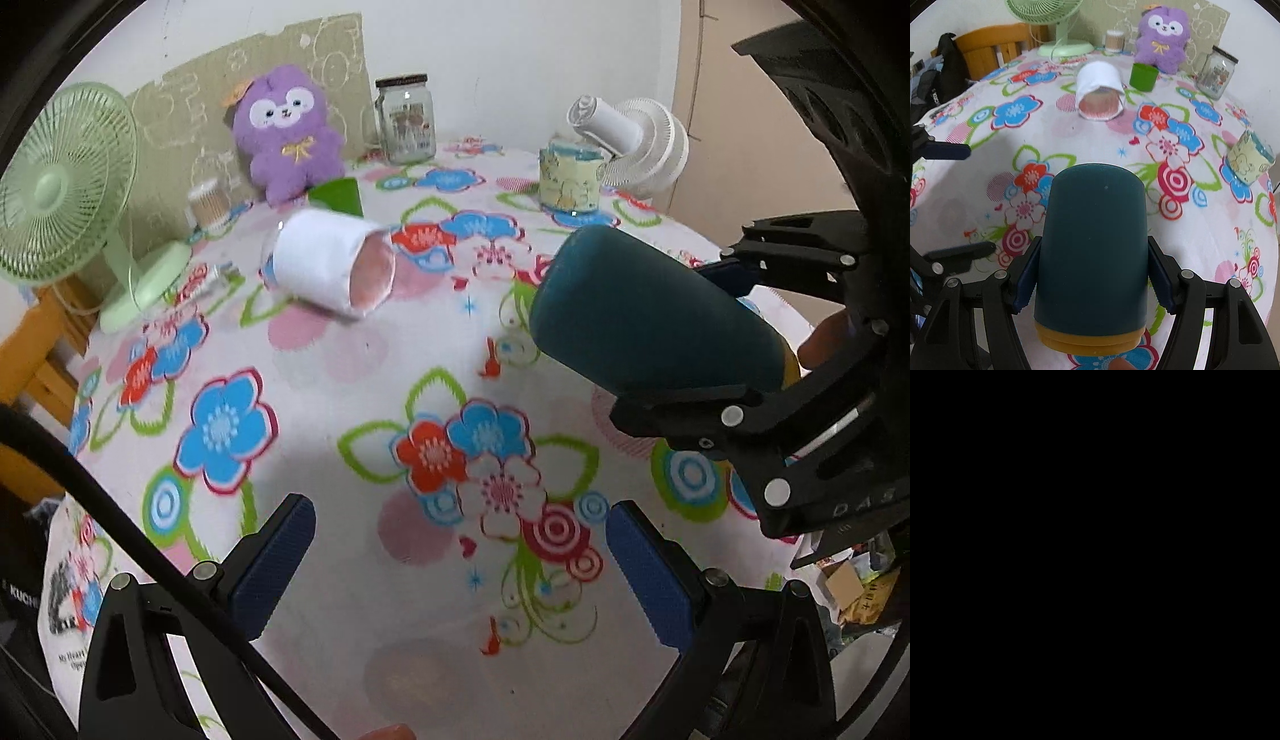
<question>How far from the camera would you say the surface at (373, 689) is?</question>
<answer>0.108 m.</answer>
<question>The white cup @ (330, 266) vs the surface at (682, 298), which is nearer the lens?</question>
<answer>The surface at (682, 298).</answer>
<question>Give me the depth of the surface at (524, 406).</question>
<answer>0.186 m.</answer>
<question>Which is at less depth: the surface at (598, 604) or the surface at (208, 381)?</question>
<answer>The surface at (598, 604).</answer>
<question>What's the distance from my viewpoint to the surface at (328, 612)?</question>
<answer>0.129 m.</answer>
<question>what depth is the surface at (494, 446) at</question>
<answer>0.173 m.</answer>
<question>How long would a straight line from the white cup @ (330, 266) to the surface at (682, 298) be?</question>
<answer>0.183 m.</answer>
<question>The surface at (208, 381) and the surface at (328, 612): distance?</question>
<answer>0.184 m.</answer>
